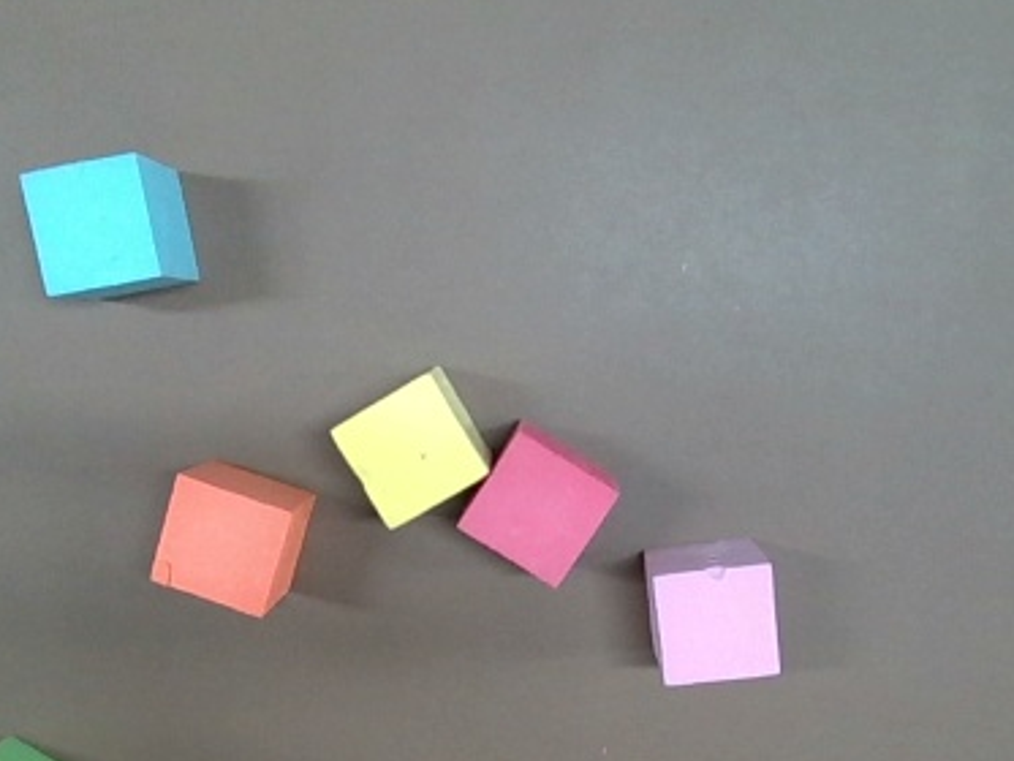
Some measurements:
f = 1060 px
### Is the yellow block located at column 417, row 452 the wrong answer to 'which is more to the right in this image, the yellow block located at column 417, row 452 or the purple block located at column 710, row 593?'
yes

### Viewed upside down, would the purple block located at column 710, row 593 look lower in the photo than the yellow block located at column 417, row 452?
no

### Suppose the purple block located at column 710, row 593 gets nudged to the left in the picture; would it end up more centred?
yes

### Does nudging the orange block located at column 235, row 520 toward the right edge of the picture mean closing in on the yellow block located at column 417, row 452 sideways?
yes

